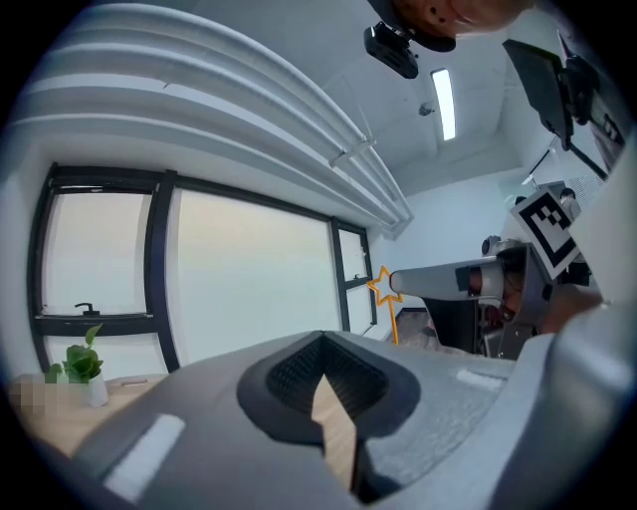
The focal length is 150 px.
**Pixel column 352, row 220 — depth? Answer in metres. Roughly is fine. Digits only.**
2.01

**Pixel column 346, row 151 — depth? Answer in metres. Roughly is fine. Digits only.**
1.01

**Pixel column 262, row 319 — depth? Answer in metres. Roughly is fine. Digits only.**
1.03

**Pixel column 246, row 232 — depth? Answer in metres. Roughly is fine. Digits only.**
1.05

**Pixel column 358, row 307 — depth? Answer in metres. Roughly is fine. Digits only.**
1.99

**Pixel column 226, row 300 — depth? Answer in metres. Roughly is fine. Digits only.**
0.87

